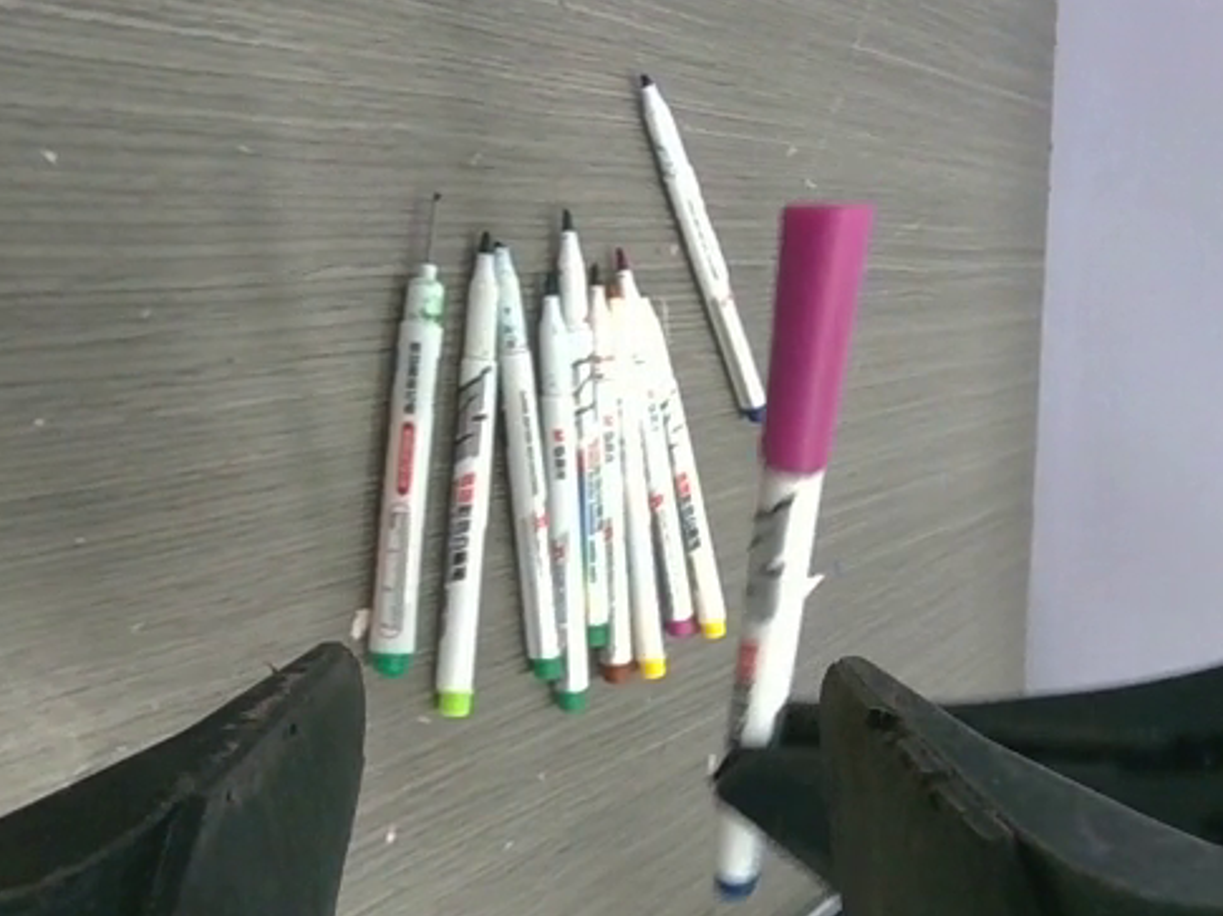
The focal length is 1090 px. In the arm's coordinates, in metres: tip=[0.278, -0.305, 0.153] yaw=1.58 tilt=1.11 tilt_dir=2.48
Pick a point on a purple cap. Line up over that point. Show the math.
Purple cap: pixel (815, 334)
Going straight down, the gripper lands at: (103, 587)
Gap right in the picture ~ 0.027 m
Gap up in the picture ~ 0.046 m
Picture right, in the arm's axes = (cos(yaw), sin(yaw)) = (cos(1.58), sin(1.58)) = (-0.009, 1.000)
Picture up, in the arm's axes = (-sin(yaw), cos(yaw)) = (-1.000, -0.009)
Move = gap right * picture right + gap up * picture up = 0.027 * (-0.009, 1.000) + 0.046 * (-1.000, -0.009) = (-0.046, 0.027) m
New position = tip + move = (0.278, -0.305) + (-0.046, 0.027) = (0.232, -0.278) m
Length of the move = sqrt((-0.046)**2 + 0.027**2) = 0.053 m
Lined up already (within 0.02 m)? 0.053 >= 0.02, so no
